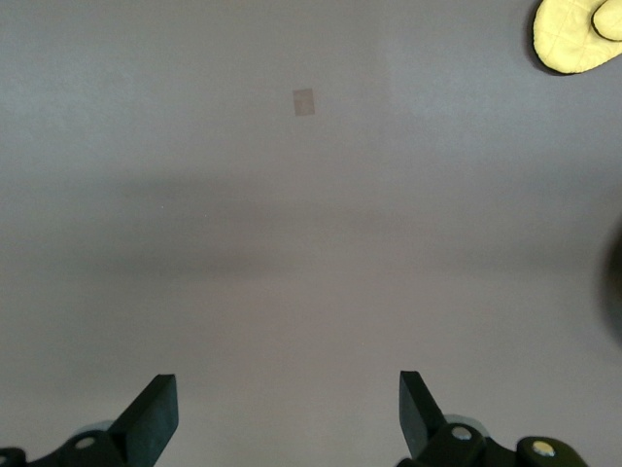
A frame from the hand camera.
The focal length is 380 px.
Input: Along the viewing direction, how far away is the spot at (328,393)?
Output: About 0.561 m.
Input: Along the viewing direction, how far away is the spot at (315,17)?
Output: About 0.427 m.
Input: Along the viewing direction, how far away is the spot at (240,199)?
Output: About 0.483 m.
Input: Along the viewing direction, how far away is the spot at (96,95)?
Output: About 0.450 m.
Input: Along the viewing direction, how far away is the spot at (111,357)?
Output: About 0.546 m.
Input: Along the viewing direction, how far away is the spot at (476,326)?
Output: About 0.530 m.
